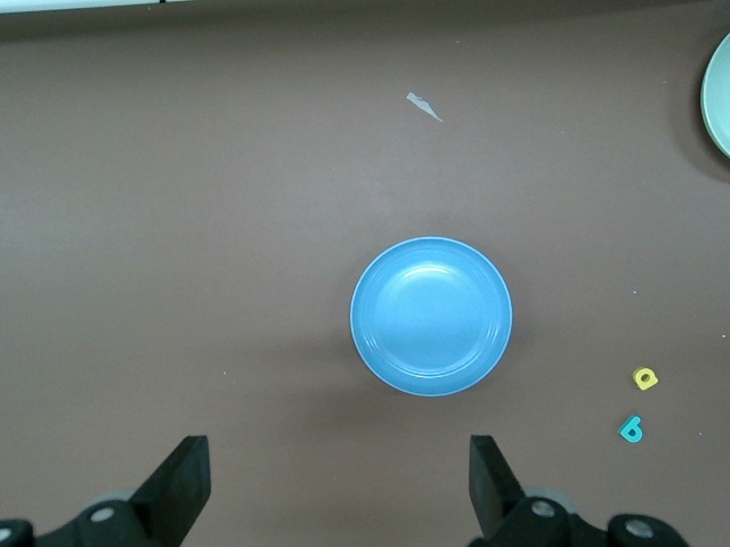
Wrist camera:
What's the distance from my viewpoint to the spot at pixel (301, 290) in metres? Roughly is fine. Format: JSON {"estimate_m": 0.57}
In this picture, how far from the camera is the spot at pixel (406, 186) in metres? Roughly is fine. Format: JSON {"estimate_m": 0.56}
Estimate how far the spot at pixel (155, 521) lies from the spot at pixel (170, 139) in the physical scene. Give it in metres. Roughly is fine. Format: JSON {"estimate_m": 0.56}
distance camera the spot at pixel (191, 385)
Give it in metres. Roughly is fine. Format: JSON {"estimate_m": 0.59}
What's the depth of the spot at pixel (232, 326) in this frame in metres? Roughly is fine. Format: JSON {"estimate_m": 0.58}
